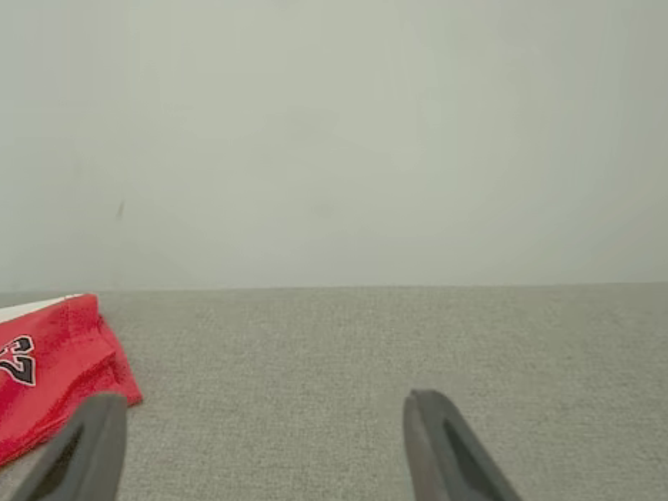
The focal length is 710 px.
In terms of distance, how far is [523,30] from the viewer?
541 millimetres

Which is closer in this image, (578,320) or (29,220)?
(578,320)

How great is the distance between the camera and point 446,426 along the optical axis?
0.314 ft

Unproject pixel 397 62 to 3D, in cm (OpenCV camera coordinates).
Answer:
(4.6, -13.9, 55.2)

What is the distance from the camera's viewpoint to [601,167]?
1.889 feet

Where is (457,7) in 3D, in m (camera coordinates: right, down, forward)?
(0.087, -0.173, 0.538)

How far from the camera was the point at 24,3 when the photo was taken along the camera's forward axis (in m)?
0.54

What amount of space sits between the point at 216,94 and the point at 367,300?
236 millimetres

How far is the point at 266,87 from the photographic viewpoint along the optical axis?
56.2cm

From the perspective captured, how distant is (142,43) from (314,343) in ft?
1.02

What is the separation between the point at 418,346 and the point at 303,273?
269 millimetres

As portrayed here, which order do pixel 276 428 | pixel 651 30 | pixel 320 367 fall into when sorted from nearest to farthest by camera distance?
1. pixel 276 428
2. pixel 320 367
3. pixel 651 30

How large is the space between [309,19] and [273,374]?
0.31 metres

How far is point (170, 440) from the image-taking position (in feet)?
0.94

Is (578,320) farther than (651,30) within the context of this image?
No

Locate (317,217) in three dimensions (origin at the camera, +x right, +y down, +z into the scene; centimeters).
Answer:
(-1.5, -2.6, 60.1)

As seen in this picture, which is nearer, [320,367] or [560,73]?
[320,367]

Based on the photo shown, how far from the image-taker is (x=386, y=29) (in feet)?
1.78

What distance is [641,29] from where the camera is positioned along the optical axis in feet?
1.76

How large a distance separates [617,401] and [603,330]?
0.241 ft

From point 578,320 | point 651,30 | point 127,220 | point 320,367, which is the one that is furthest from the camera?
point 127,220

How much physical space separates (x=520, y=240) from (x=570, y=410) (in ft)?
1.00

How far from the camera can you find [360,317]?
39.9cm
